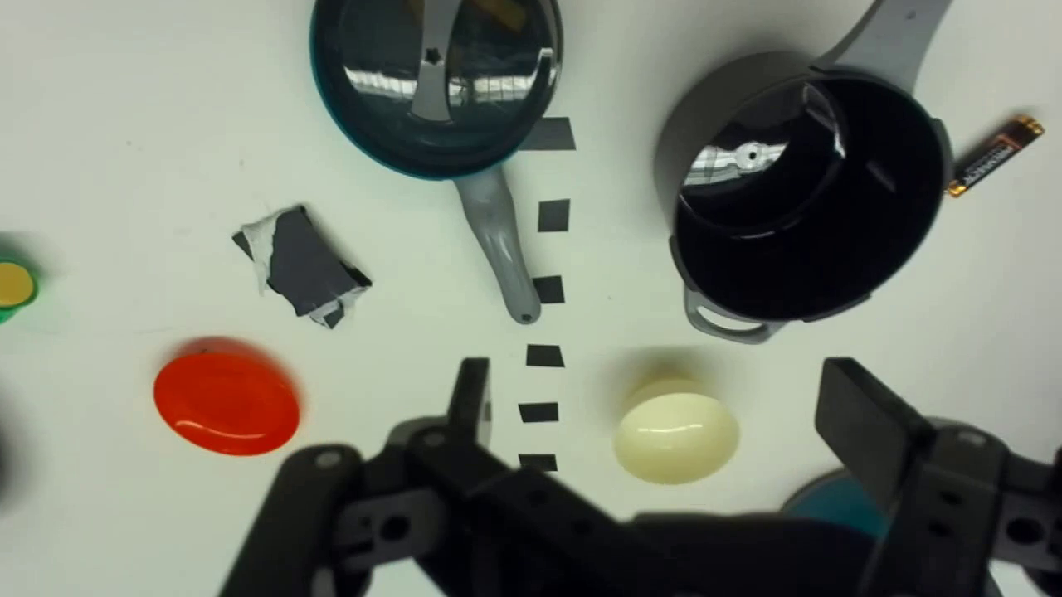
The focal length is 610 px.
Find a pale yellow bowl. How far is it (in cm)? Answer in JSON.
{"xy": [676, 440], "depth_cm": 42.9}
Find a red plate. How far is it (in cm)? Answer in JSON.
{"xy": [226, 401], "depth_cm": 42.4}
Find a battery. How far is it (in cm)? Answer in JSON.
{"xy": [996, 156], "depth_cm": 31.7}
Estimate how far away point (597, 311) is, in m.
0.387
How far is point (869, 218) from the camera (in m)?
0.294
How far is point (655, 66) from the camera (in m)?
0.308
